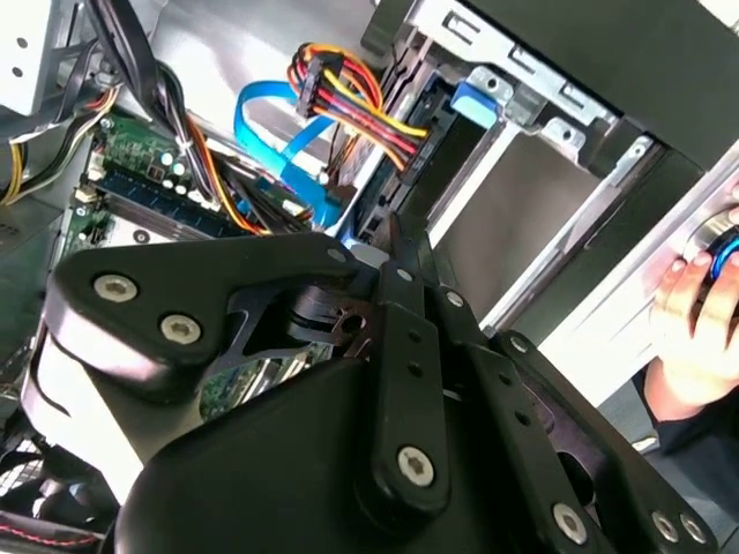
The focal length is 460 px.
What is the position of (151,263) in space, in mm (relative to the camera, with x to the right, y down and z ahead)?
(-39, -2, 82)

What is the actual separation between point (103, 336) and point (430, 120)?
140 millimetres

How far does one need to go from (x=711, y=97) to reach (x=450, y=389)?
0.135 metres

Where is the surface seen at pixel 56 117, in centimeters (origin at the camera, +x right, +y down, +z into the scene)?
(-16.2, -8.1, 23.5)

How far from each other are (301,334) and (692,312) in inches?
15.13

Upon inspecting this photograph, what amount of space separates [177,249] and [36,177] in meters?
0.297

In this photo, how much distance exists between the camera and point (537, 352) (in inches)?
4.86

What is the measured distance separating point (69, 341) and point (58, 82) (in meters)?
0.226

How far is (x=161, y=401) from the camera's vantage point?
0.234 ft

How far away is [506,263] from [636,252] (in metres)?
0.205

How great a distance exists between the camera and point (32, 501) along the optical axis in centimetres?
30.7

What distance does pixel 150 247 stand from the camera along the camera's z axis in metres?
0.085

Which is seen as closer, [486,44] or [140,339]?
[140,339]

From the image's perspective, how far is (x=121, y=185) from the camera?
304 mm

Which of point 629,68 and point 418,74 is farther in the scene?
point 418,74

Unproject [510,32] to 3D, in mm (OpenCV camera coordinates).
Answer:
(44, -74, 140)

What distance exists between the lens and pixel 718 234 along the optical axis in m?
0.368

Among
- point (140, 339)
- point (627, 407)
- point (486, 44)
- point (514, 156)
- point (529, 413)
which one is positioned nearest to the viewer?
point (140, 339)

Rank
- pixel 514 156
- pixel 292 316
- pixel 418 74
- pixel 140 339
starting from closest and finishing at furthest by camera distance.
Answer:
pixel 140 339 < pixel 292 316 < pixel 418 74 < pixel 514 156

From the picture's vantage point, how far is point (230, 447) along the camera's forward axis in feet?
0.207

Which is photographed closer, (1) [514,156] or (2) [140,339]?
(2) [140,339]

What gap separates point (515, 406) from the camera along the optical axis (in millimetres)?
88

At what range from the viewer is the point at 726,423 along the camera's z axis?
0.540 meters
